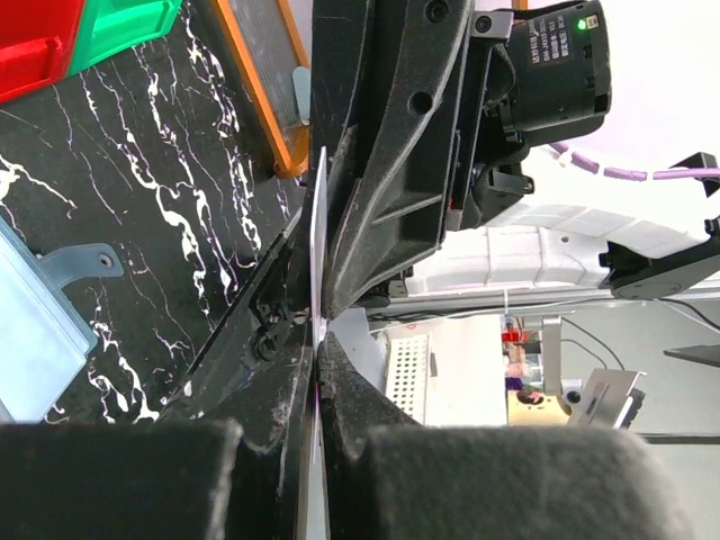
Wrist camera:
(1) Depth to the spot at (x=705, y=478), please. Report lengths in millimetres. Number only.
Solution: 2328
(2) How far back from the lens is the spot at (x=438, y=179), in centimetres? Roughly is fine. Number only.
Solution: 20
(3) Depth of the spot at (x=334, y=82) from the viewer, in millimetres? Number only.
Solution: 174
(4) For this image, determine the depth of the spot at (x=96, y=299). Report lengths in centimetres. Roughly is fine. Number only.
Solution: 30
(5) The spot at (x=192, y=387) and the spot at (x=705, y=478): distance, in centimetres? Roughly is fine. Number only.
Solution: 273
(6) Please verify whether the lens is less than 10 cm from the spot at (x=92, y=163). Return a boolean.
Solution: False
